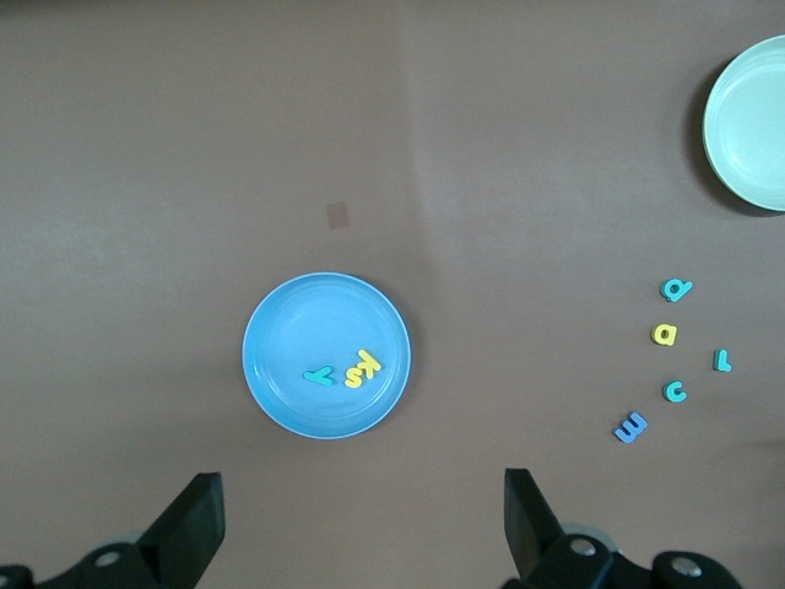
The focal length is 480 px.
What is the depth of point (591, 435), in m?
0.584
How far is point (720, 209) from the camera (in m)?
0.565
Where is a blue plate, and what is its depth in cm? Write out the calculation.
Location: (309, 331)
Edge pixels: (243, 355), (410, 355)
Size in the image = 410 − 243 = 167 px
True size ≈ 19.7 cm
Distance = focal length × true size ÷ size in the image = 480 × 19.7 ÷ 167 = 56.6 cm
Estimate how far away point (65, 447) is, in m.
0.591
